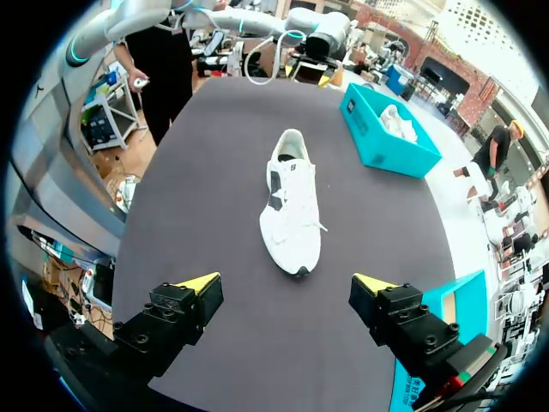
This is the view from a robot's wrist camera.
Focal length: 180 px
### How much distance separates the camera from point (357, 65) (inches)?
around 138.2 inches

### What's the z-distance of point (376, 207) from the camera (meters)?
around 0.449 meters

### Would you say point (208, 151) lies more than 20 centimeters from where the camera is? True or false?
true

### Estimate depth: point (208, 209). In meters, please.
around 0.365 meters

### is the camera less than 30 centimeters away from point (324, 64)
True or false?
false

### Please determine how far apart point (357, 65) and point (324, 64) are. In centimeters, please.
around 512.4 centimeters

